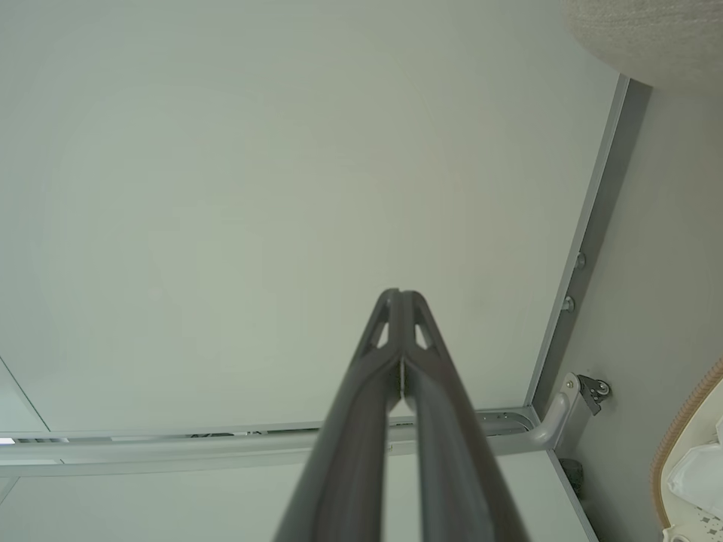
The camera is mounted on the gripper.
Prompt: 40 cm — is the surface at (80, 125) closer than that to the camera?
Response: No

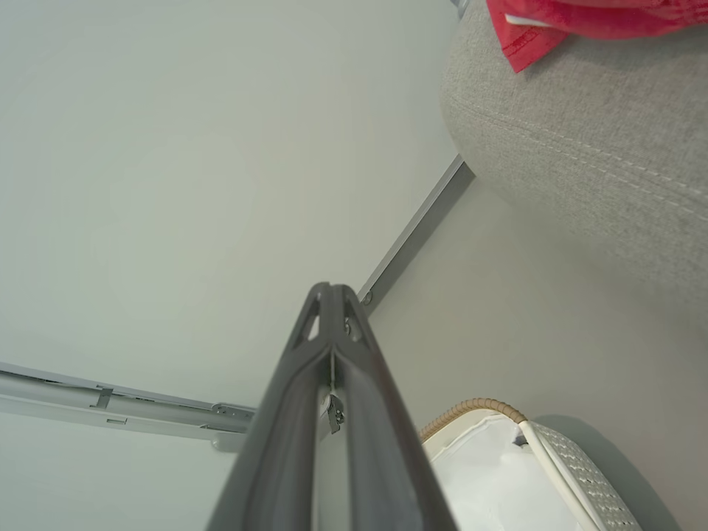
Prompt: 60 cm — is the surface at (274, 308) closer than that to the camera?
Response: No

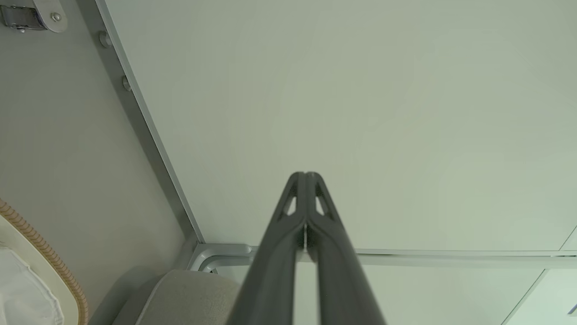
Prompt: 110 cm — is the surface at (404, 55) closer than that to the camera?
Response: Yes

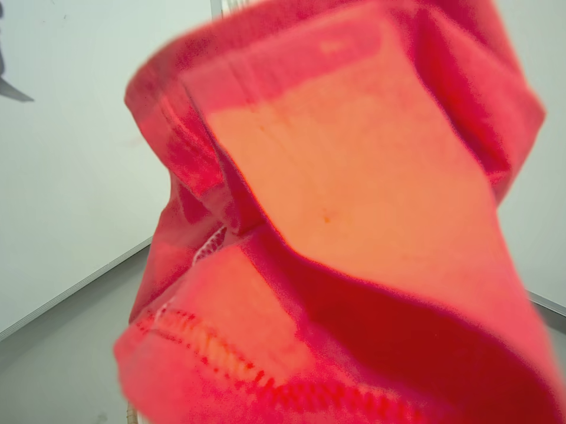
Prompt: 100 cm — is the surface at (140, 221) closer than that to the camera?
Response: Yes

